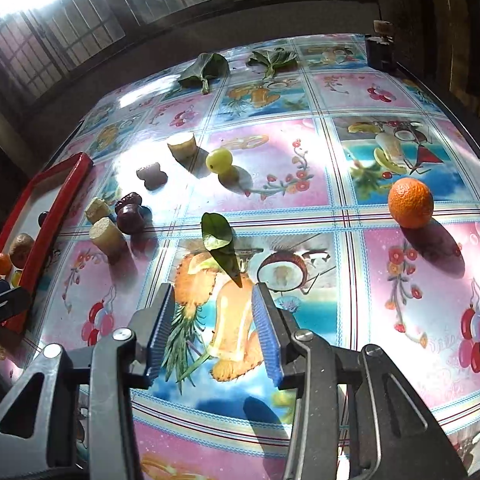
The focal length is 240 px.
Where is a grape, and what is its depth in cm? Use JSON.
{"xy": [219, 160], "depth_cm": 21.5}
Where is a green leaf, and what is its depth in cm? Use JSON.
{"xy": [215, 227], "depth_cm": 18.9}
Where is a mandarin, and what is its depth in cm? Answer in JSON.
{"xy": [410, 199], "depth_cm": 11.0}
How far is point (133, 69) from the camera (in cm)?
116.8
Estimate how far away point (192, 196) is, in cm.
22.5
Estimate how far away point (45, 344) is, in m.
0.184
